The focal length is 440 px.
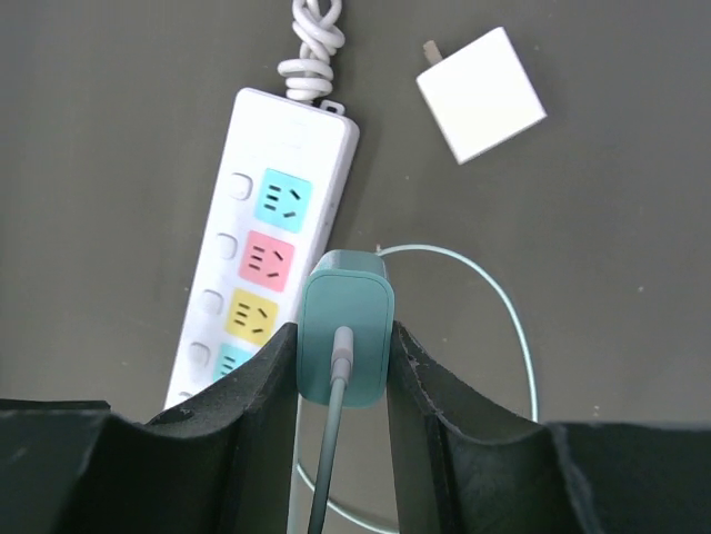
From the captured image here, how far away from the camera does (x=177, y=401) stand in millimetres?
325

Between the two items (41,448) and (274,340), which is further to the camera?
(274,340)

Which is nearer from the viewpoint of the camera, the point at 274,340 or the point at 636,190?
the point at 274,340

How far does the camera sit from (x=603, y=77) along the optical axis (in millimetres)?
255

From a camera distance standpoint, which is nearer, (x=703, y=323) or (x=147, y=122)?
(x=703, y=323)

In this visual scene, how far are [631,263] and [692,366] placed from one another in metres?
0.08

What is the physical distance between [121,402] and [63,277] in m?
0.12

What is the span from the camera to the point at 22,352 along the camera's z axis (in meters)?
0.39

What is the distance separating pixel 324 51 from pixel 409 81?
0.06m

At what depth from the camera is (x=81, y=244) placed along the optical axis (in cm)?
35.3

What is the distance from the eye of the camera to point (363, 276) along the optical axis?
0.417 feet

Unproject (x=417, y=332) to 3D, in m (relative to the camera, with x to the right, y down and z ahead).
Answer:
(0.043, 0.043, 0.307)

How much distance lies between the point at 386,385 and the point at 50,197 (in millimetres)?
374

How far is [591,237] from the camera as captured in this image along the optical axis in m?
0.27

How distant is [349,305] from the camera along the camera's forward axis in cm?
12.8

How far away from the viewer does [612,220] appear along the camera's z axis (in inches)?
10.55

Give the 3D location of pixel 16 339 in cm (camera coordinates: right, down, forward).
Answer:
(-30.5, 6.2, 38.6)
